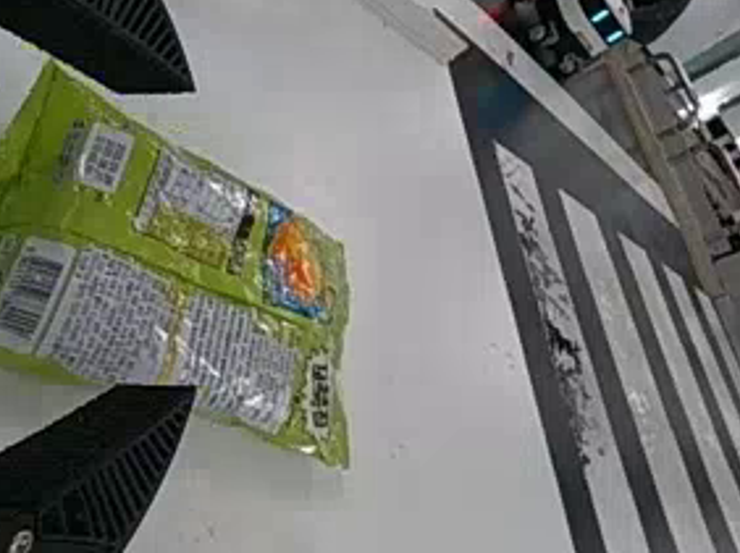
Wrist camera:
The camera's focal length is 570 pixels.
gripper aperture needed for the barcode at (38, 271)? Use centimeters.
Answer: 1.7 cm
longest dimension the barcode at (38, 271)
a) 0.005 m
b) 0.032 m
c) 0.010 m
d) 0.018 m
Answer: b)
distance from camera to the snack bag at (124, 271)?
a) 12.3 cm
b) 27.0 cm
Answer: b)
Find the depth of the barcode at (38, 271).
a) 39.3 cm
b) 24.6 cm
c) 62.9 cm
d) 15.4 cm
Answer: b)
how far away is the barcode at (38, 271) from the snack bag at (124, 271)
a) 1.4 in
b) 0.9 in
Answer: a)
